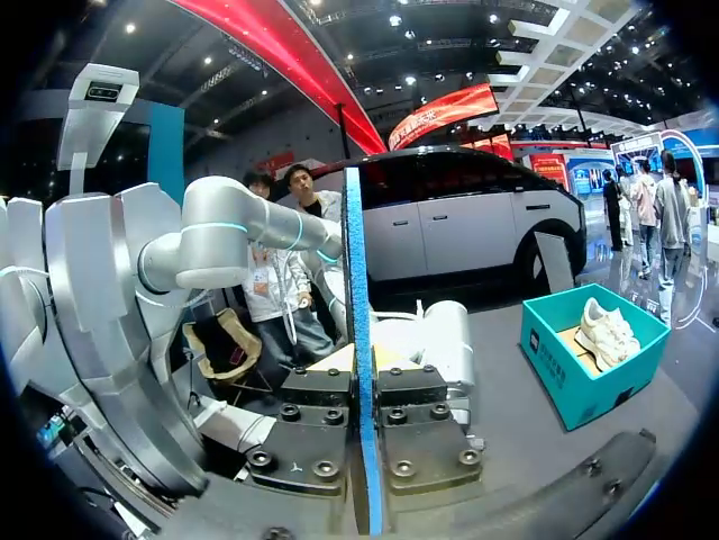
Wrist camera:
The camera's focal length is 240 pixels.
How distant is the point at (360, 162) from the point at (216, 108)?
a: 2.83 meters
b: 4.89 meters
b

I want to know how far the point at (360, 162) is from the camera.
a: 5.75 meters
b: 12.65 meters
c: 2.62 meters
c

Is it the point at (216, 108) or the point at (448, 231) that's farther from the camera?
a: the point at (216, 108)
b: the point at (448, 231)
a

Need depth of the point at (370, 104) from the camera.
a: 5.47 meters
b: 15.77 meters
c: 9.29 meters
a

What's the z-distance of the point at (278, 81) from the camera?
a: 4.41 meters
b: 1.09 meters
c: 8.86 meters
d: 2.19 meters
a

